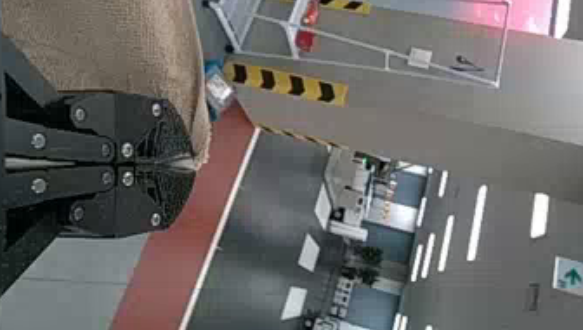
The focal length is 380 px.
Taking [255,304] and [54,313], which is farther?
[255,304]

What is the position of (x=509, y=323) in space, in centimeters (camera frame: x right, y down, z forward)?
(224.3, 163.9, 371.1)

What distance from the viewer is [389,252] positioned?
13.59 meters

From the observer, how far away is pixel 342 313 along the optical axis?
43.949 ft

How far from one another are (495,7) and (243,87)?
161.4cm

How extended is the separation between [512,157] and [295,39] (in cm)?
145.4

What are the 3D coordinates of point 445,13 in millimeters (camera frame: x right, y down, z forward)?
(942, -933, 2229)

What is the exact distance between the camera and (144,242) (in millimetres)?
2084

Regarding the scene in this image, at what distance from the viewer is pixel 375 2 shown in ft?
7.79

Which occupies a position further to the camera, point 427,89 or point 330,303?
point 330,303

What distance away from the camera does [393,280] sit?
44.389 feet

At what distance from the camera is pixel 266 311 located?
16.797ft

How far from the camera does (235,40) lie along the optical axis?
7.461 ft

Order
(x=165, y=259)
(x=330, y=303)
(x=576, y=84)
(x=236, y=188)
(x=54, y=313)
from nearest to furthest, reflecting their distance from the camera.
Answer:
(x=54, y=313), (x=576, y=84), (x=165, y=259), (x=236, y=188), (x=330, y=303)

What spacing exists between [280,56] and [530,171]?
1.70m

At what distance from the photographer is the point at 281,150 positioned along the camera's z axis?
4024 mm

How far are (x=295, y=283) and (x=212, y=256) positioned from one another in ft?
12.97

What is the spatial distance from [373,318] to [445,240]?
20.748ft

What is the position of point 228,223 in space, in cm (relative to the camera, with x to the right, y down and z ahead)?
(-51.5, 47.8, 315.4)

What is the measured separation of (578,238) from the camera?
2764 mm

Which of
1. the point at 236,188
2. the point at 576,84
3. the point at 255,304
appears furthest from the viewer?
the point at 255,304

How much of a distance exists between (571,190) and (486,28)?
3.830ft

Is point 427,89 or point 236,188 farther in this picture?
point 236,188
